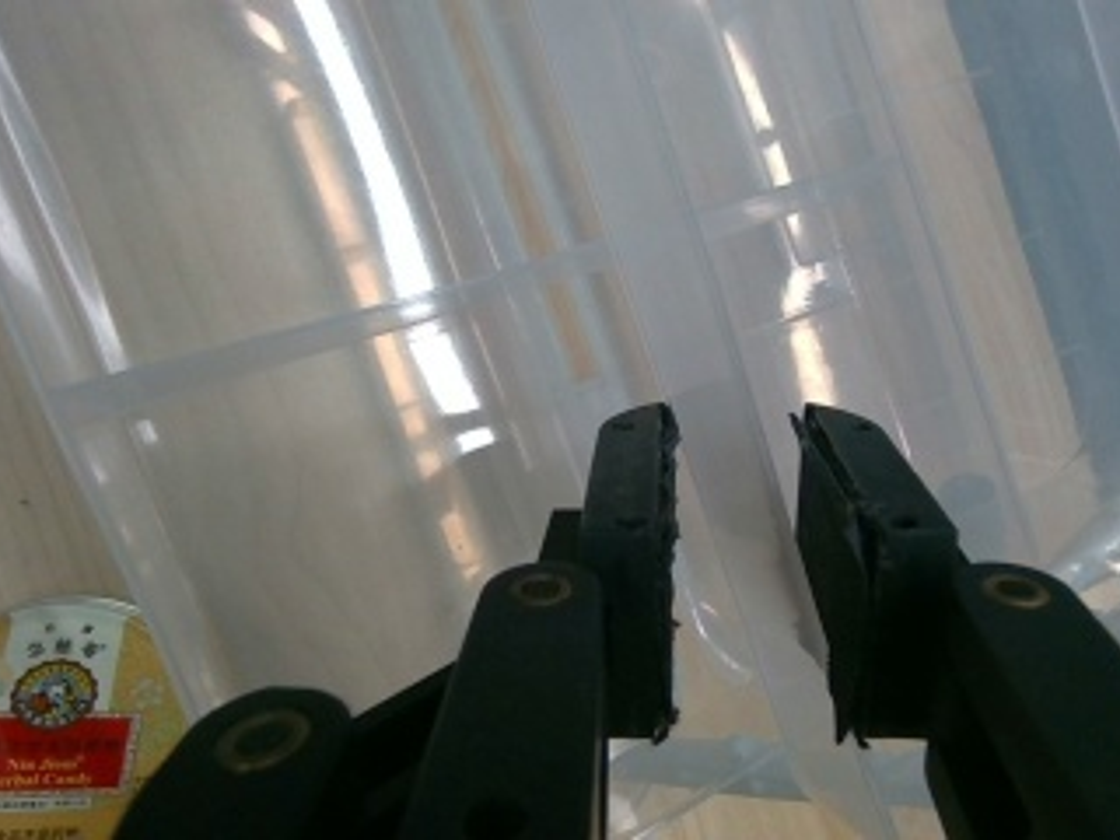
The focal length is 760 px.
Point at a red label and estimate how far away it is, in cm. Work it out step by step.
Location: (8, 761)
Edge pixels: (38, 729), (38, 789)
Size in pixels = 789 - 729 = 60 px
True size ~ 1.5 cm
Distance from the camera = focal length * true size / size in pixels = 760 * 1.5 / 60 = 19.0 cm
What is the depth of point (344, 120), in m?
0.254
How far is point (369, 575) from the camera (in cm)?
24.9
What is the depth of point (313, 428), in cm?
24.5
